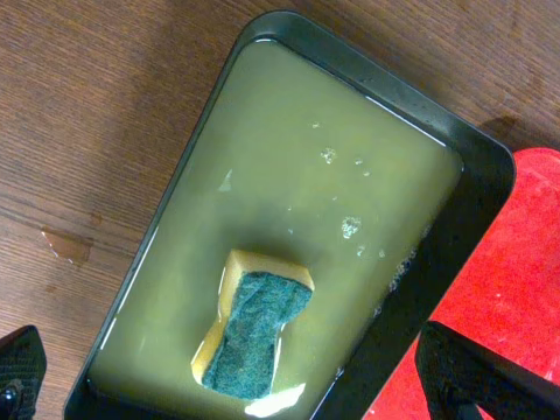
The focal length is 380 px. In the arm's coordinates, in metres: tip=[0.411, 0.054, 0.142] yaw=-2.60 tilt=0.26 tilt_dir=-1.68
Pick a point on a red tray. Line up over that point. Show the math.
Red tray: at (524, 302)
Where the gripper would land: (195, 205)
Gap right in the image ≈ 0.266 m
Gap up in the image ≈ -0.091 m
Image right, in the arm's axes = (cos(yaw), sin(yaw)) = (cos(-2.60), sin(-2.60)) = (-0.857, -0.516)
Image up, in the arm's axes = (-sin(yaw), cos(yaw)) = (0.516, -0.857)
Move = gap right × image right + gap up × image up = 0.266 × (-0.857, -0.516) + (-0.091) × (0.516, -0.857) = (-0.275, -0.059) m
New position = tip + move = (0.411, 0.054) + (-0.275, -0.059) = (0.136, -0.005) m
Distance to move = √((-0.275)² + (-0.059)²) = 0.281 m
Lined up before the move (within 0.02 m)? 0.281 ≥ 0.02, so no
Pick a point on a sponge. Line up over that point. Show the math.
Sponge: at (267, 287)
Where the gripper would land: (195, 205)
Gap right in the image ≈ 0.042 m
Gap up in the image ≈ -0.047 m
Image right, in the arm's axes = (cos(yaw), sin(yaw)) = (cos(-2.60), sin(-2.60)) = (-0.857, -0.516)
Image up, in the arm's axes = (-sin(yaw), cos(yaw)) = (0.516, -0.857)
Move = gap right × image right + gap up × image up = 0.042 × (-0.857, -0.516) + (-0.047) × (0.516, -0.857) = (-0.060, 0.019) m
New position = tip + move = (0.411, 0.054) + (-0.060, 0.019) = (0.351, 0.073) m
Distance to move = √((-0.060)² + 0.019²) = 0.063 m
Lined up before the move (within 0.02 m)? 0.063 ≥ 0.02, so no
